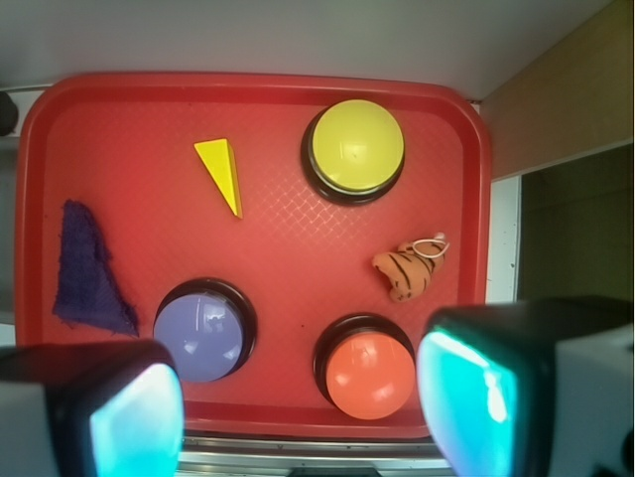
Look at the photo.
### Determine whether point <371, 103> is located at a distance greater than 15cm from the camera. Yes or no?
Yes

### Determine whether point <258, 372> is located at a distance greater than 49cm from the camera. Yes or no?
No

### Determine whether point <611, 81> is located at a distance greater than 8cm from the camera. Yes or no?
Yes

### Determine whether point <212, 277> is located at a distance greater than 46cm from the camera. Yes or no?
No

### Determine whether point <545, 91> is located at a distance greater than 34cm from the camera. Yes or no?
No

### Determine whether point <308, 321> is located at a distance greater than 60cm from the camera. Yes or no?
No

